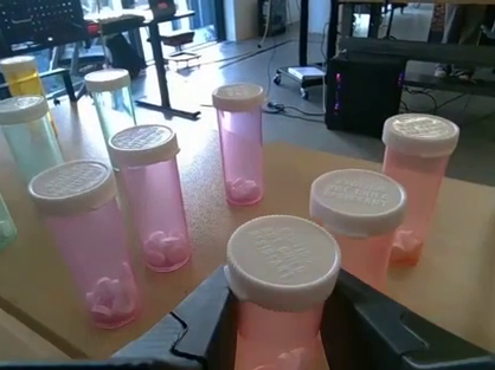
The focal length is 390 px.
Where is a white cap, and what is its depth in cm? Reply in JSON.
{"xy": [282, 250], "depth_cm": 8.8}
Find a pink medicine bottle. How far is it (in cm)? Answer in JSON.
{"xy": [419, 136], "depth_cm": 13.4}
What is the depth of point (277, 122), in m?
2.790
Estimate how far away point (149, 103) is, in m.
3.188
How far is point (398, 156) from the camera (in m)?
0.140
